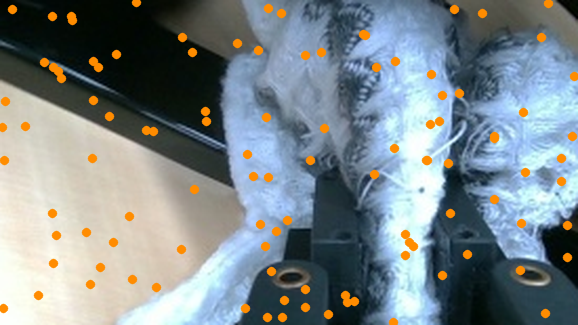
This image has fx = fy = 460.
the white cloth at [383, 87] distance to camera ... 8 cm
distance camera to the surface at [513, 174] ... 9 cm
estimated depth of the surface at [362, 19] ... 8 cm
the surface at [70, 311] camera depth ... 9 cm
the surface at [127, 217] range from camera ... 11 cm
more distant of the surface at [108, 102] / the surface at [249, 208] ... the surface at [108, 102]
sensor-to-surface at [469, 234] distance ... 7 cm
